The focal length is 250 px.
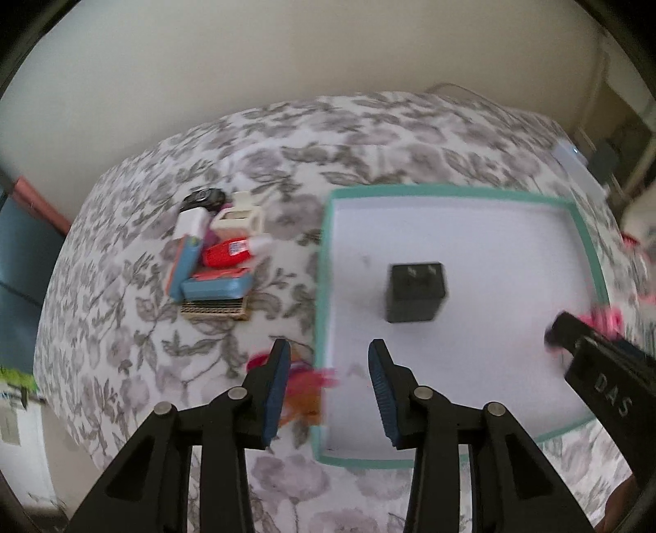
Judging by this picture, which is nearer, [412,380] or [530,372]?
[412,380]

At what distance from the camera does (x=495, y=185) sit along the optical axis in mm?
234

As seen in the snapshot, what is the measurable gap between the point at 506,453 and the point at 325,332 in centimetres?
15.4

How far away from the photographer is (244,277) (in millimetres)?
221

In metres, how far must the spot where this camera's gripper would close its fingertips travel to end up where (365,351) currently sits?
0.075

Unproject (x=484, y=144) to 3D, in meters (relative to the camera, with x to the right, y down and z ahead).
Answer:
(0.218, -0.189, 0.260)

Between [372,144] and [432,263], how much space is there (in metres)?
0.210

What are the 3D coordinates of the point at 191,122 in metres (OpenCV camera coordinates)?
(-0.320, -0.376, 0.442)

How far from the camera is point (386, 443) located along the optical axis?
163mm

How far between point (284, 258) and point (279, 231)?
0.114ft

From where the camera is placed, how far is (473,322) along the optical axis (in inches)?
7.28

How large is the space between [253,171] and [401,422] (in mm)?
329

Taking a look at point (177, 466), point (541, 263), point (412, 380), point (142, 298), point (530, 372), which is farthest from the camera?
point (142, 298)

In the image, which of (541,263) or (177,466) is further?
(541,263)

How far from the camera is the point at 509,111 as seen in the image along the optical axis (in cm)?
28.6

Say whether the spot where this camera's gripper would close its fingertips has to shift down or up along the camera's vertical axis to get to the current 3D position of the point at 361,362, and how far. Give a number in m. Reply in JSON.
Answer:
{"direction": "down", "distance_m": 0.029}

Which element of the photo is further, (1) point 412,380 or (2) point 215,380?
(2) point 215,380

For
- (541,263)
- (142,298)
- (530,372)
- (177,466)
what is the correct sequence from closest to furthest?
(177,466) < (530,372) < (541,263) < (142,298)

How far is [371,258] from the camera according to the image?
0.225 m

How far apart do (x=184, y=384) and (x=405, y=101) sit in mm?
497

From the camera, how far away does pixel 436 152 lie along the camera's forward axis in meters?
0.263

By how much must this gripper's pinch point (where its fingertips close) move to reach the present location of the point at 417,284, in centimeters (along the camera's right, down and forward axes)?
(5.8, -3.3, 2.4)

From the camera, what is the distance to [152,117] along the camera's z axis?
0.414 m

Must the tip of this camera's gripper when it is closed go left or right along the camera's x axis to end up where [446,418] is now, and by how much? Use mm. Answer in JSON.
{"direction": "right", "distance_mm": 37}

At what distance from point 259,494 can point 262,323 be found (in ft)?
0.542

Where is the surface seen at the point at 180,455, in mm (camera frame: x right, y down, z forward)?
(-47, 55, 56)

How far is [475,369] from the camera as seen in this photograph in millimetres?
170
